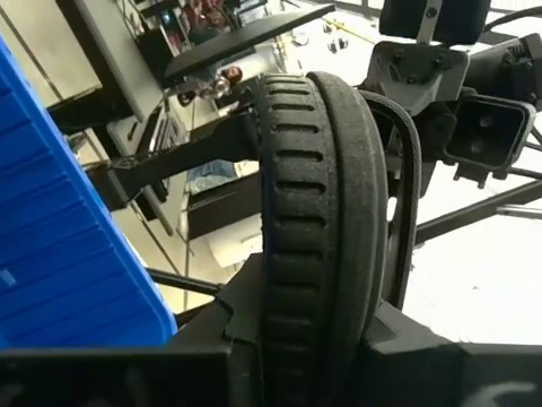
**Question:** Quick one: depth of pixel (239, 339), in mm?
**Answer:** 60 mm

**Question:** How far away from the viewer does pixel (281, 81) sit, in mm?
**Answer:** 84 mm

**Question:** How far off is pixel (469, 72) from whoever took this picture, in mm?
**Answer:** 310 mm

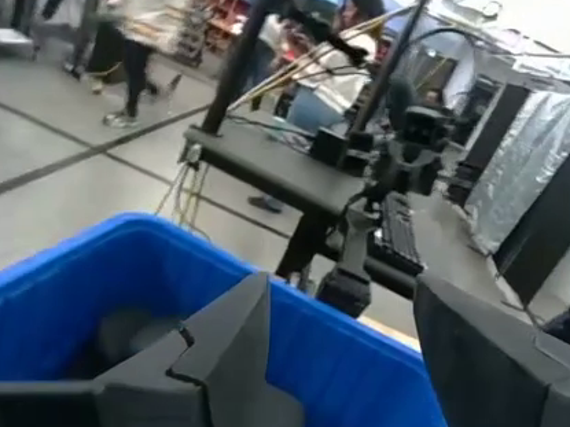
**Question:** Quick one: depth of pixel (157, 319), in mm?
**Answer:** 546 mm

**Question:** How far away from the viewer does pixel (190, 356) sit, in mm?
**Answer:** 65 mm

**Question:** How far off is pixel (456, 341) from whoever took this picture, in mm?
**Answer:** 82 mm

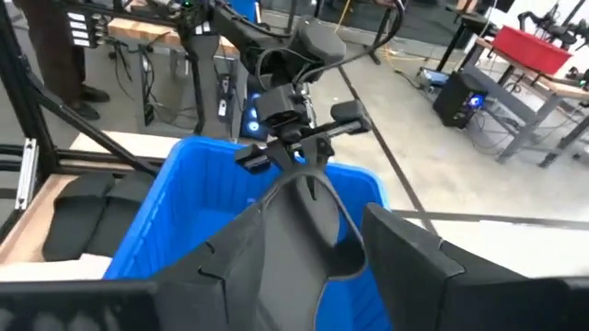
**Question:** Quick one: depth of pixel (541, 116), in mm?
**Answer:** 2701 mm

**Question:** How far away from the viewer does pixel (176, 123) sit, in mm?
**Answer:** 1995 mm

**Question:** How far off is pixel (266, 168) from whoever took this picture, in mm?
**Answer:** 445 mm

